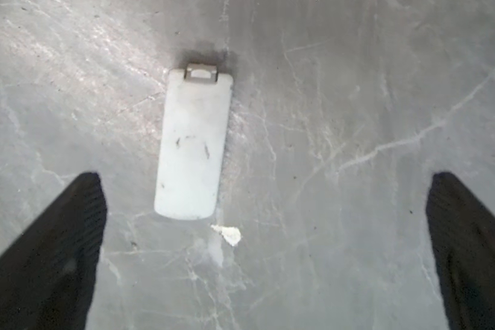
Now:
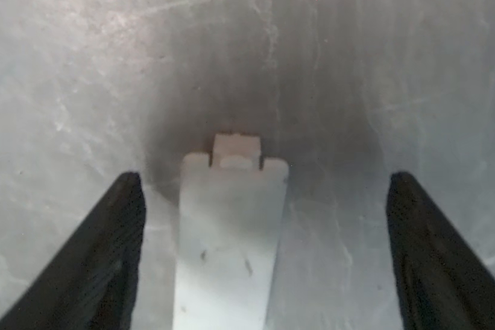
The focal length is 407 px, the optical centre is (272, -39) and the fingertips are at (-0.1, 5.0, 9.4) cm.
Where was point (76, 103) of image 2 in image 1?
[100, 41]
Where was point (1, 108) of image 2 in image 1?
[51, 44]
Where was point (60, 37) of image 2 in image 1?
out of view
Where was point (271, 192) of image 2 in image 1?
[221, 96]
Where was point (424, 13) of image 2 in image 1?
out of view
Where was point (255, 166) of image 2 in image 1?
[212, 78]
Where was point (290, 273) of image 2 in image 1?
[234, 164]
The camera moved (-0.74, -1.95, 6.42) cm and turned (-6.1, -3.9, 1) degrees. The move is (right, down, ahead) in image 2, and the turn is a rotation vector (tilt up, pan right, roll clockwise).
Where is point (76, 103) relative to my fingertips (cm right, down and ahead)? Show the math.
In image 1: (100, 41)
Lens distortion: small
Without the rotation = (100, 41) rotated by (6.1, 3.9, -1) degrees = (135, -2)
Disparity in y = -2 - 103 = -105 px
Pixels from centre = -2 - (-39) = 37 px
Depth = (focal length · move down - pixels from centre · move ahead) / disparity = (407 · (-1.95) - 37 · 6.42) / (-105) = (-793.65 - 237.54) / (-105) = -1031.19 / (-105) = 9.8 cm
Right of the camera ≈ -4.7 cm
Down from the camera ≈ 3.2 cm
From the fingertips = (right, down, depth) - fingertips = (-4.7, 3.2, 9.8) - (-0.1, 5.0, 9.4) = (-4.6, -1.8, 0.4) cm
Between the fingers? maybe
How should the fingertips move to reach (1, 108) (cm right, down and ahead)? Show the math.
In image 1: (51, 44)
Lens distortion: small
Without the rotation = (51, 44) rotated by (6.1, 3.9, -1) degrees = (90, 1)
Disparity in y = 1 - 108 = -107 px
Pixels from centre = 1 - (-39) = 40 px
Depth = (focal length · move down - pixels from centre · move ahead) / disparity = (407 · (-1.95) - 40 · 6.42) / (-107) = (-793.65 - 256.8) / (-107) = -1050.45 / (-107) = 9.8 cm
Right of the camera ≈ -6.5 cm
Down from the camera ≈ 3.3 cm
From the fingertips = (right, down, depth) - fingertips = (-6.5, 3.3, 9.8) - (-0.1, 5.0, 9.4) = (-6.4, -1.7, 0.4) cm
Between the fingers? no
